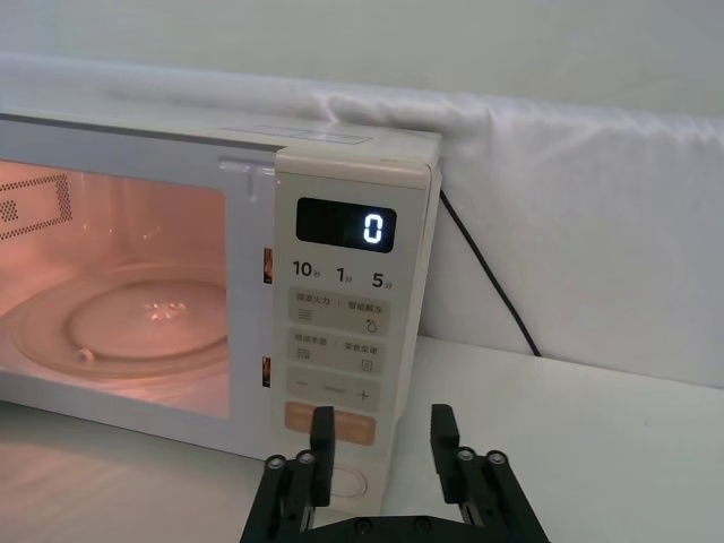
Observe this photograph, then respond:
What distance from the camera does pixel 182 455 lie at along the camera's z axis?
35.7 cm

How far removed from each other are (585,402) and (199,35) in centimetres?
63.7

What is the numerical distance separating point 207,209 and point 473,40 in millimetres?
377

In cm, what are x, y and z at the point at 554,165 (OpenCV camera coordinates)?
(20.3, -11.4, 46.5)

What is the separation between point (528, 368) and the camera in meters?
0.53

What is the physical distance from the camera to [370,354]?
0.26 m

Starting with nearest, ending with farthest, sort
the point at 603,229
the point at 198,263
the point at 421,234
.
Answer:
the point at 421,234
the point at 603,229
the point at 198,263

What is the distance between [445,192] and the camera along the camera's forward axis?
499 millimetres

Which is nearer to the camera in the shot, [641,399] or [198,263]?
[641,399]

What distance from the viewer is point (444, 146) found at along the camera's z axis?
476 mm

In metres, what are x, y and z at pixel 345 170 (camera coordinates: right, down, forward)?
(-0.008, -0.052, 0.223)

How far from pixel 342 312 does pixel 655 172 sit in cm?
38.6

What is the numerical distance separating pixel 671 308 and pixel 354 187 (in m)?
0.46

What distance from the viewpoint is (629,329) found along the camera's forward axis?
51.9 cm

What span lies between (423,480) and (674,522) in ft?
0.65

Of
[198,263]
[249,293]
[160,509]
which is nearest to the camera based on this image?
[249,293]

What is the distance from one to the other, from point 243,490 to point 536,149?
0.42 meters

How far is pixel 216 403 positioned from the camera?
345 millimetres

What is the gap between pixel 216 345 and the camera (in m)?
0.41

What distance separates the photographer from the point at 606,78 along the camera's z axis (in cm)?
49.9

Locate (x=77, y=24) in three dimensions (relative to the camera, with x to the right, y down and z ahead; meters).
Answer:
(-0.377, -0.333, 0.588)

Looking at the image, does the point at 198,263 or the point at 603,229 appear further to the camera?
the point at 198,263
